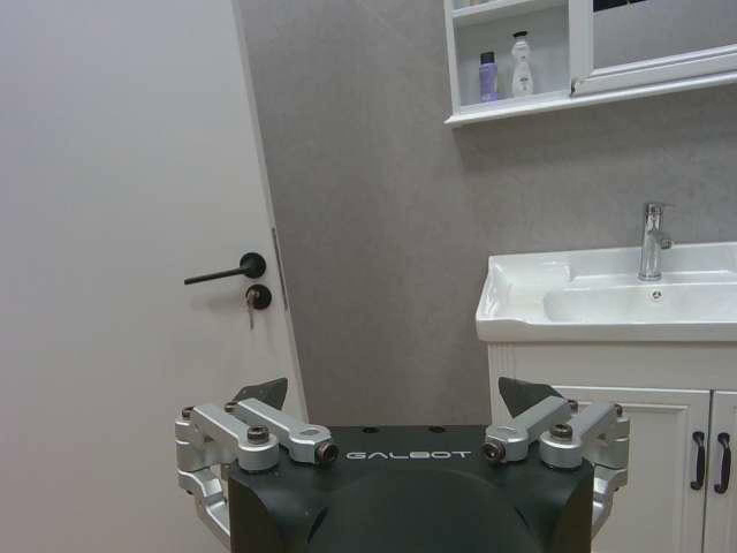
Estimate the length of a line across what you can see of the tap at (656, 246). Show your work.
Real span ≈ 19.0 cm
Edges: (653, 280), (660, 203)
Span in pixels = √((660 - 653)² + (280 - 203)²) = 77 px
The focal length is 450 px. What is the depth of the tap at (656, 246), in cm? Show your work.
Depth = focal length × real span / span in pixels = 450 × 19.0 / 77 = 111.0 cm
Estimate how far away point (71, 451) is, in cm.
103.1
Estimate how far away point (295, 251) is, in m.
1.483
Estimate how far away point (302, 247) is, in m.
1.472
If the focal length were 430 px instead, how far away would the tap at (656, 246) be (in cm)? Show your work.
Depth = focal length × real span / span in pixels = 430 × 19.0 / 77 = 106.1 cm
